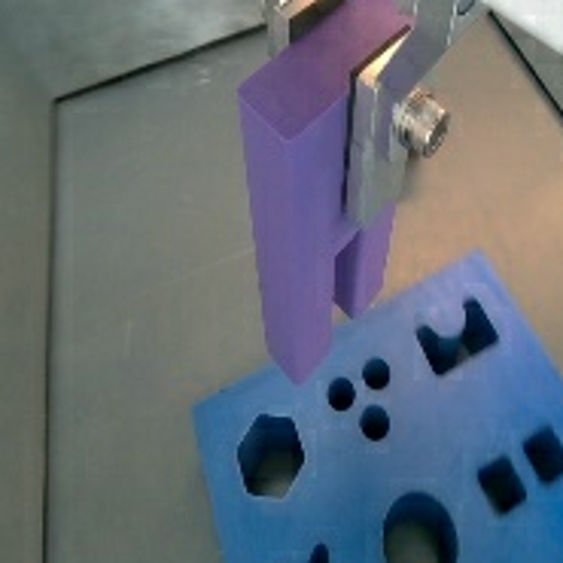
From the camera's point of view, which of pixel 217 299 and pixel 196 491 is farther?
pixel 217 299

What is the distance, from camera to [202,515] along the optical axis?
0.35 m

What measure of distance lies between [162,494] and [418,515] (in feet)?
0.60

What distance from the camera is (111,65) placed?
1.901ft

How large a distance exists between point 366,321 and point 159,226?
0.23 metres

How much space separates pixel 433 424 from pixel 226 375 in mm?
169

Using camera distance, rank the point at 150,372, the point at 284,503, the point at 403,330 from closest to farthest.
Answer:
the point at 284,503 < the point at 403,330 < the point at 150,372

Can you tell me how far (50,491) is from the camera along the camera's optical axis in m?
0.37

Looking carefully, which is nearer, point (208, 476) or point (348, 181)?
point (348, 181)

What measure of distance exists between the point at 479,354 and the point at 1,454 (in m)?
0.34

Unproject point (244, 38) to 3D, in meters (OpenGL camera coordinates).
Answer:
(-0.045, 0.230, -0.594)

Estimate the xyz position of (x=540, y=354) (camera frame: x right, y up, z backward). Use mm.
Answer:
(173, -37, -309)

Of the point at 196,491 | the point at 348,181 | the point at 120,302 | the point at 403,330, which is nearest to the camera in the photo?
the point at 348,181

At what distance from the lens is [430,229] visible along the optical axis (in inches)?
16.84

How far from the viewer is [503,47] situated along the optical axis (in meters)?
0.53

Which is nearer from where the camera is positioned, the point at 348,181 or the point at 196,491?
the point at 348,181

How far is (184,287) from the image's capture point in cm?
43.6

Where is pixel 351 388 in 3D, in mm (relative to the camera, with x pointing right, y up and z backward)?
(48, -54, -322)

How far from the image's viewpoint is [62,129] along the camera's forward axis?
22.07 inches

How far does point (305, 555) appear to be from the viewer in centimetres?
27.7

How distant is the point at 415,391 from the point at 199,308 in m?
0.20

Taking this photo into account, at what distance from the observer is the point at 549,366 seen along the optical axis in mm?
304

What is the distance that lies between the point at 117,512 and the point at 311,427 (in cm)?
15.6
